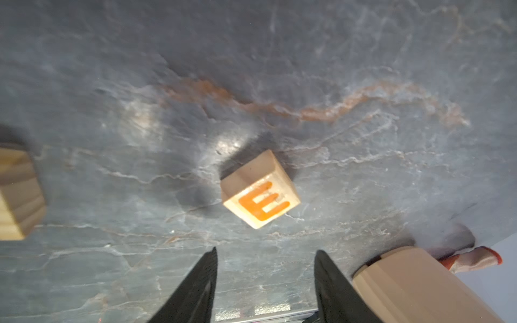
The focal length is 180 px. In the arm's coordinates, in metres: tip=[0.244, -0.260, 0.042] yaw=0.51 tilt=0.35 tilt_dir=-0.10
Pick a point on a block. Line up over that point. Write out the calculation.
Block: pixel (259, 194)
Spot straight below the gripper: (247, 217)
Error right in the picture ≈ 0.004 m
Error up in the picture ≈ 0.033 m
Picture right, in the arm's axes = (cos(yaw), sin(yaw)) = (cos(0.51), sin(0.51)) = (0.873, 0.488)
Picture up, in the arm's axes = (-sin(yaw), cos(yaw)) = (-0.488, 0.873)
Move = error right × picture right + error up × picture up = 0.004 × (0.873, 0.488) + 0.033 × (-0.488, 0.873) = (-0.013, 0.031) m
Goal = tip + move = (0.244, -0.260) + (-0.013, 0.031) = (0.231, -0.229) m
Distance to move = √((-0.013)² + 0.031²) = 0.034 m
Lined up to begin with (within 0.02 m)? 0.034 ≥ 0.02, so no
